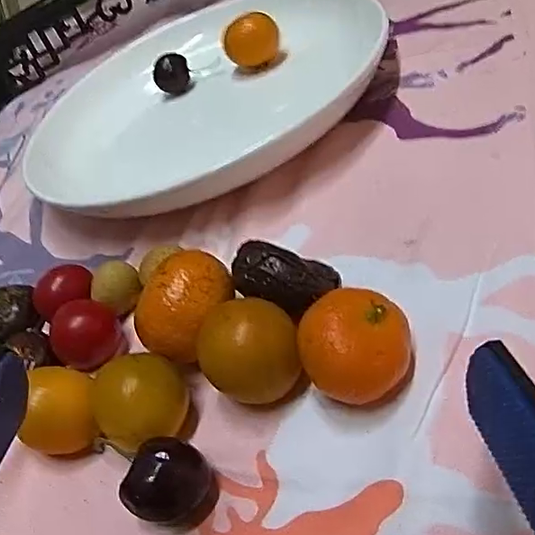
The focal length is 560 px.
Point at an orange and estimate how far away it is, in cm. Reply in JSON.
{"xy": [356, 344], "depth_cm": 16.2}
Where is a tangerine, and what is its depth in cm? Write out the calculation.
Location: (250, 39)
Edges: (222, 40), (278, 40)
Span in the image = 278 - 222 = 56 px
True span ~ 3.9 cm
Distance from the camera = focal length * true span / span in the image = 560 * 3.9 / 56 = 39.0 cm
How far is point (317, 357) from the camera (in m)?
0.166
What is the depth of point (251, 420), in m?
0.186
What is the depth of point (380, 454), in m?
0.157
